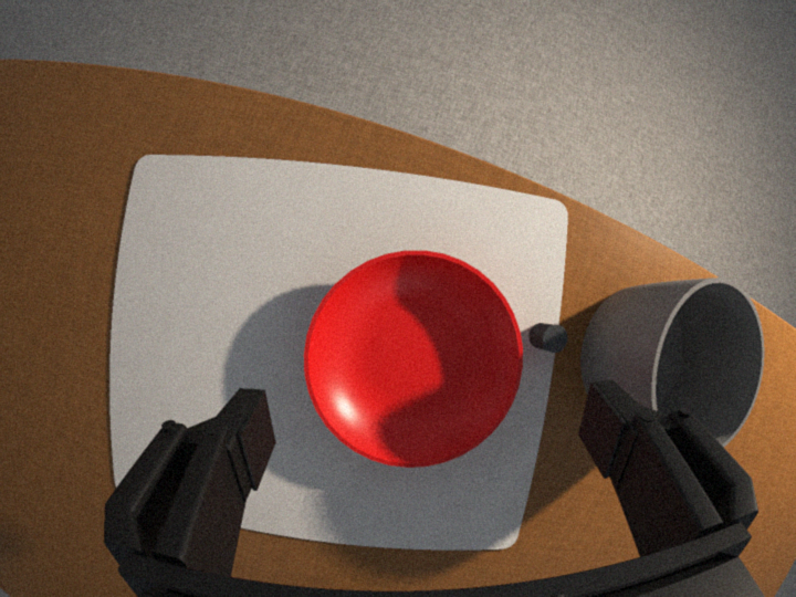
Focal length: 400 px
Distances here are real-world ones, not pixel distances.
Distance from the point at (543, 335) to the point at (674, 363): 15.1 centimetres
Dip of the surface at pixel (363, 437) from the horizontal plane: 48 deg
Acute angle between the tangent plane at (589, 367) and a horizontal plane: 87 deg
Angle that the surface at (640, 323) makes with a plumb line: 1 deg
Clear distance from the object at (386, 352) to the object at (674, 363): 5.9 centimetres
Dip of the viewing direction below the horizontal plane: 86 deg
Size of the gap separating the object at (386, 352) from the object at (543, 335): 1.6 centimetres
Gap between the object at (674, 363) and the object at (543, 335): 2.8 centimetres
